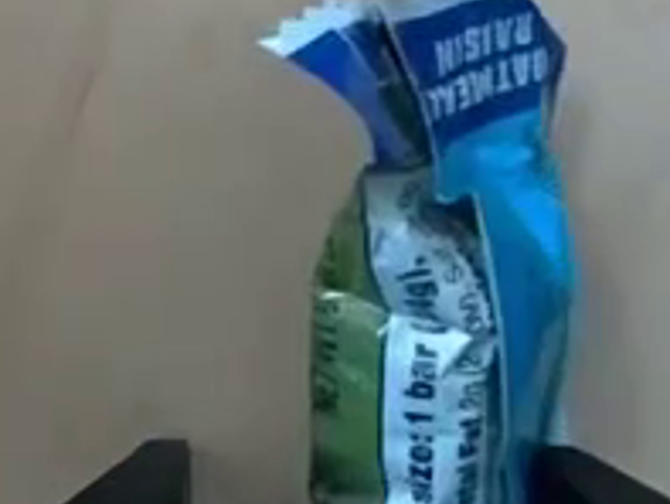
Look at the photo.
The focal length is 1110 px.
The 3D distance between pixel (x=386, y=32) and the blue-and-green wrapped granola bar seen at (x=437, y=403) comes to 29 mm.
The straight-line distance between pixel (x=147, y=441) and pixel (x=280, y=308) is 17 mm.
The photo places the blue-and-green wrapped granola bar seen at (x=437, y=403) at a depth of 87 mm.
